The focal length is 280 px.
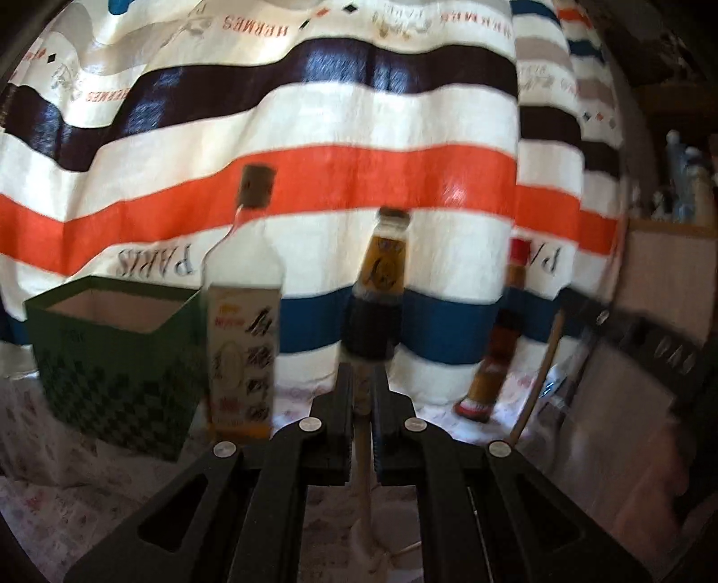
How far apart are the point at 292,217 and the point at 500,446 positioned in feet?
0.749

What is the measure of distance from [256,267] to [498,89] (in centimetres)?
28.3

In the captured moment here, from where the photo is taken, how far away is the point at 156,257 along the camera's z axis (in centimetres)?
24.6

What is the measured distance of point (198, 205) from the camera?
23.7 cm

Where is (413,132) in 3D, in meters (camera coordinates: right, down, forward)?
(0.056, -0.168, 0.236)

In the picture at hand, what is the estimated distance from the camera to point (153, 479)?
0.186 meters

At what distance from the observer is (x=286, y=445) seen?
2.71 inches

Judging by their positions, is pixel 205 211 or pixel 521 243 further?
pixel 521 243

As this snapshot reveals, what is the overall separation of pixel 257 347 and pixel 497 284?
0.224 meters

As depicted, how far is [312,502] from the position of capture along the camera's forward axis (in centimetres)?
24.3

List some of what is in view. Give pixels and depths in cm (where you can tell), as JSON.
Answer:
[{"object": "striped curtain", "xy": [314, 180], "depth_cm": 22.8}, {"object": "white cup", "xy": [395, 529], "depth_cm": 22.1}, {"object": "pale wooden chopstick", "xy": [362, 471]}, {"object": "green checked box", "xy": [112, 363]}, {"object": "dark sauce bottle", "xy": [377, 305], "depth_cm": 25.5}]

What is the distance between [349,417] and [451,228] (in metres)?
0.192

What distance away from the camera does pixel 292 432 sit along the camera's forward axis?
7.4 centimetres

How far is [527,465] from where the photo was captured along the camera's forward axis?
0.054 m

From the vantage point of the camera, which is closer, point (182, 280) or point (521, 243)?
point (182, 280)

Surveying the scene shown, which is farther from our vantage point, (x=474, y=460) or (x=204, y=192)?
(x=204, y=192)

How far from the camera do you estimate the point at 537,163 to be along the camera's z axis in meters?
0.277

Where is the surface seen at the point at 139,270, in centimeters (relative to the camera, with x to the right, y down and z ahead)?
(-25.0, -3.4, 24.3)
